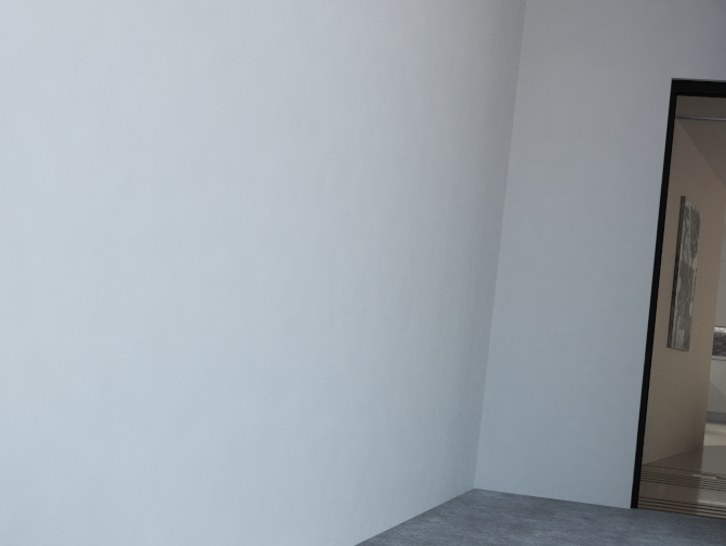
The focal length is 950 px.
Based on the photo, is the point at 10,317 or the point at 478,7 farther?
the point at 478,7

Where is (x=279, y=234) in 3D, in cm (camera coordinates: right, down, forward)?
(-20, -9, 243)

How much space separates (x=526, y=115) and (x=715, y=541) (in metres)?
2.24

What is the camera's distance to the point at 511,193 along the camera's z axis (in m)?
4.70

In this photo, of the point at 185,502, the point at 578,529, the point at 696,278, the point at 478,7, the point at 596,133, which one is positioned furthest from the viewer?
the point at 696,278

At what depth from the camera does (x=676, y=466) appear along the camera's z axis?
6535 millimetres

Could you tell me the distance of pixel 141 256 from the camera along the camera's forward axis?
74.7 inches

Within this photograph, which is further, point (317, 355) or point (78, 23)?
point (317, 355)

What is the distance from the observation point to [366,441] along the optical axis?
3127 millimetres

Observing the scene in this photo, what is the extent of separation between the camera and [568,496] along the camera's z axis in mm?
4446

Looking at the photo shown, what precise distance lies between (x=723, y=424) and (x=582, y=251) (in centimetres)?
1000

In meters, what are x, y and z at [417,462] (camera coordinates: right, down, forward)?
(0.21, 0.73, 3.68)

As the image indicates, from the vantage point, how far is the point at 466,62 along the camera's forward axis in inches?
152

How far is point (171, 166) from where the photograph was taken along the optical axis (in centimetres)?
197

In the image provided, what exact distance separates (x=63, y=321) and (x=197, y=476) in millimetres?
590

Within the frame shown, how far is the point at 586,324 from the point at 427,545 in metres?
1.71

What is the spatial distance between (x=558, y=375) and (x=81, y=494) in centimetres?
309

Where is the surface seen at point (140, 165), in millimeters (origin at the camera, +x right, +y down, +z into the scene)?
(-403, -198, 1871)

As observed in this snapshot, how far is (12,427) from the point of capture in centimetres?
162

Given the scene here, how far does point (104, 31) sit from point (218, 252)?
566 mm

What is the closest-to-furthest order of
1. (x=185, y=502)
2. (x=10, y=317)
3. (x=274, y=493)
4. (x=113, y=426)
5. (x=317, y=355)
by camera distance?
1. (x=10, y=317)
2. (x=113, y=426)
3. (x=185, y=502)
4. (x=274, y=493)
5. (x=317, y=355)

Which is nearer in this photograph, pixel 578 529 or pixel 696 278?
pixel 578 529

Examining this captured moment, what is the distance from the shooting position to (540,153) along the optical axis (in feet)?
15.3
